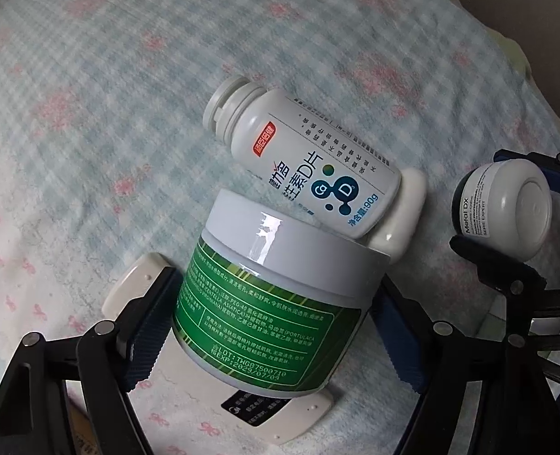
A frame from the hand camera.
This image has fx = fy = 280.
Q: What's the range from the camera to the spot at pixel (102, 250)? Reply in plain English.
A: The photo places the spot at pixel (102, 250) at a depth of 161 millimeters.
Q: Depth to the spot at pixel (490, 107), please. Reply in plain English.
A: The estimated depth of the spot at pixel (490, 107) from the camera is 179 millimeters.
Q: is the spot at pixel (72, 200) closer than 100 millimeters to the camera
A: no
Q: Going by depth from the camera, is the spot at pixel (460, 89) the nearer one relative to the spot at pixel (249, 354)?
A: no
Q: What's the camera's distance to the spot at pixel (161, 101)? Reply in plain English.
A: The spot at pixel (161, 101) sits 169 millimeters from the camera.
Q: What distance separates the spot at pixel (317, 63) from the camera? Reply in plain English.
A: The spot at pixel (317, 63) sits 175 millimeters from the camera.
